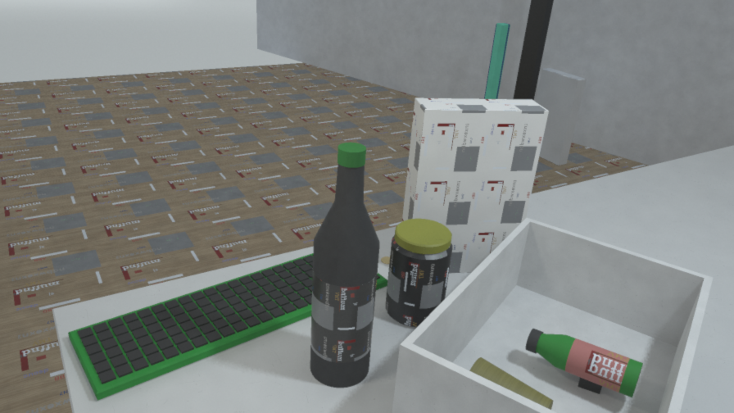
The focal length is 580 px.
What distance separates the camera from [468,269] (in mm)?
960

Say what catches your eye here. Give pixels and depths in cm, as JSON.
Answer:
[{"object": "box", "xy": [473, 170], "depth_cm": 87.6}, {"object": "keyboard", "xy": [193, 326], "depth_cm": 76.7}, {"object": "jar", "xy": [418, 270], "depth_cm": 77.4}, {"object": "bottle", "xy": [344, 279], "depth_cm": 63.7}]

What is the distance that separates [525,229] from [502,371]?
0.273 meters

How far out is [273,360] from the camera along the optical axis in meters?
0.743

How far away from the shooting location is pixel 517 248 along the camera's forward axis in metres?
0.864

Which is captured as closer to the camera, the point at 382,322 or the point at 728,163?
the point at 382,322

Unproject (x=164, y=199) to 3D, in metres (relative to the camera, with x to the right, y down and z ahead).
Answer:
(-0.976, -0.034, 2.769)

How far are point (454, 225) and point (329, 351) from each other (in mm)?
327

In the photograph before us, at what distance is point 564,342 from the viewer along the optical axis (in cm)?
72.0

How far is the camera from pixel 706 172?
57.40 inches

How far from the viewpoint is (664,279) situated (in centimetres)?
79.6

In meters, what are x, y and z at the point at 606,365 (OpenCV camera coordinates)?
(0.287, 0.191, 0.690)

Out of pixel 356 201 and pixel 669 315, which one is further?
pixel 669 315

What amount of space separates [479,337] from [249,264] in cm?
38.6

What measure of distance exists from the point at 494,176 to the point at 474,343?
0.258 meters

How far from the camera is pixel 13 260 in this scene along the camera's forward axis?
7.310 feet

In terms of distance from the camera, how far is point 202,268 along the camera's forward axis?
2.263m

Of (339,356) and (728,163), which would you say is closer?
(339,356)
